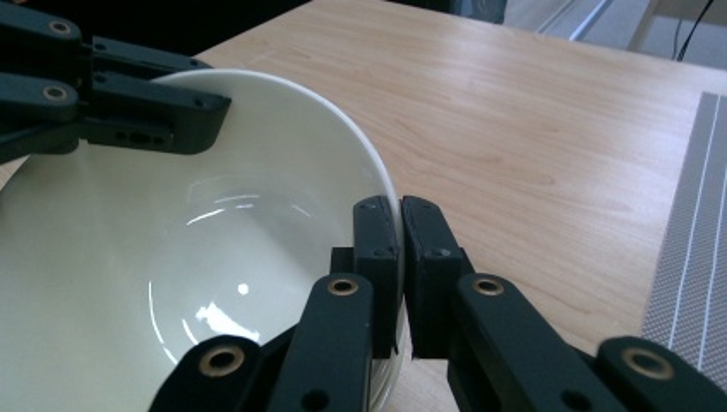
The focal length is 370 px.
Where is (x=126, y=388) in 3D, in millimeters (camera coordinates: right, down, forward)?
(-82, 63, 128)

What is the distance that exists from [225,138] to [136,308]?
3.11 inches

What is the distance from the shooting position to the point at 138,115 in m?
0.099

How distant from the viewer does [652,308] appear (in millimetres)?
202

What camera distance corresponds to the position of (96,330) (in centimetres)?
13.3

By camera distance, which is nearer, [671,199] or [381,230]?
[381,230]

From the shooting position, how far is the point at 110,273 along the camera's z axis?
0.145 meters

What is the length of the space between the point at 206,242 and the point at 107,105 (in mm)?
80

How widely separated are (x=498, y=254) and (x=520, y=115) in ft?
0.520

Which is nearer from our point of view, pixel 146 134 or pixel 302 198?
pixel 146 134

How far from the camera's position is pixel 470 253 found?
0.233m

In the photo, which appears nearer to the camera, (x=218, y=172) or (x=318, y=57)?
(x=218, y=172)

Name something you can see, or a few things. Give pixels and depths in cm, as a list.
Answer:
- bowl (172,248): 16.2 cm

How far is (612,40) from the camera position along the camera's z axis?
155.5 cm

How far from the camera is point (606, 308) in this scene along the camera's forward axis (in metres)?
0.204

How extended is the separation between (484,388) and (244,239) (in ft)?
0.403

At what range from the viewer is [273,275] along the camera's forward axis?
6.27 inches

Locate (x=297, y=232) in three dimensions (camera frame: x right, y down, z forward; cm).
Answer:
(-2.7, 1.1, 15.7)
